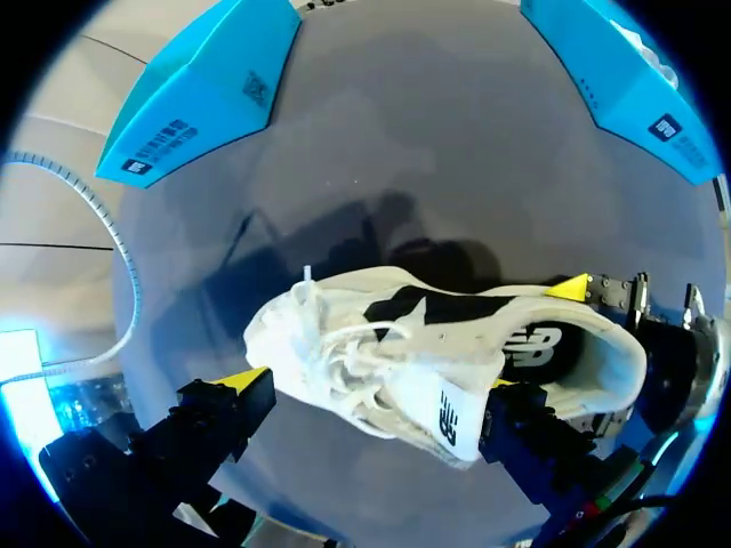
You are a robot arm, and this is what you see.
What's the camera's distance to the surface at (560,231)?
That's 16.2 cm.
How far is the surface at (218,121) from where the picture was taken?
Estimated at 20.2 cm.
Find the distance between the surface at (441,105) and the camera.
Close to 18.7 cm.
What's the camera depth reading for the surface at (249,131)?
The surface at (249,131) sits about 23.8 cm away.
